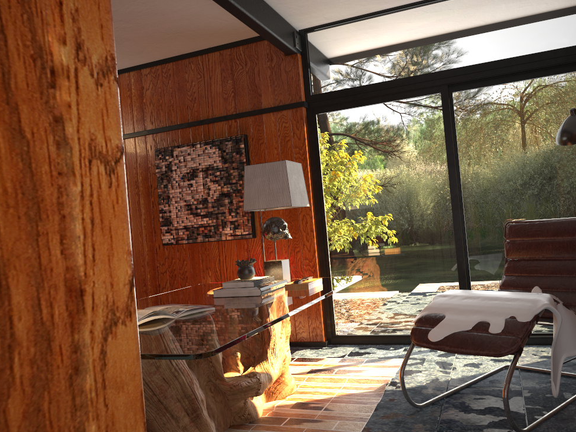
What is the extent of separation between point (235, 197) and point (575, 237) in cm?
252

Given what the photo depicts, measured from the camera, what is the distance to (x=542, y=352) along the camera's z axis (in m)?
3.47

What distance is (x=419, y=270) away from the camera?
3.97 meters

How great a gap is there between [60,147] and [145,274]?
4612 millimetres

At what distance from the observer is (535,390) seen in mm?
2760

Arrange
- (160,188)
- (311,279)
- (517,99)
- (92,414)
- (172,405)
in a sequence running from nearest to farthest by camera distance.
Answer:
(92,414)
(172,405)
(311,279)
(517,99)
(160,188)

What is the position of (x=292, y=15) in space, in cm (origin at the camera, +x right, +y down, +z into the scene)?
(4, -153, 398)

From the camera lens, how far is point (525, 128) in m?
3.73

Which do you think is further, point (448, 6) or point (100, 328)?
point (448, 6)

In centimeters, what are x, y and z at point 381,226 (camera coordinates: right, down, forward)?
(73, 8, 407)

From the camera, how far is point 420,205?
3955 millimetres

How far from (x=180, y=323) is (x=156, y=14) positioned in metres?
2.59

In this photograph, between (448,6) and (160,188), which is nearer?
(448,6)

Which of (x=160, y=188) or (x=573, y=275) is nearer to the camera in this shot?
(x=573, y=275)

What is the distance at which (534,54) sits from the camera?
365 centimetres

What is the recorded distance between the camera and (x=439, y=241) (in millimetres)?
3910

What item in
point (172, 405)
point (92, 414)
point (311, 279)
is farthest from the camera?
point (311, 279)

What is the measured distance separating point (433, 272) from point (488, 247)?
17.1 inches

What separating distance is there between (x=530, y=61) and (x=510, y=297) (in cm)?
196

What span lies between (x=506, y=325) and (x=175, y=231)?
3012 millimetres

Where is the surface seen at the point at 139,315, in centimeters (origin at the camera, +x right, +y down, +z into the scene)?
(-59, 40, 207)

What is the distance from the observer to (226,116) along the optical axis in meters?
4.45

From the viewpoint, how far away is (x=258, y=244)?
4.37 meters
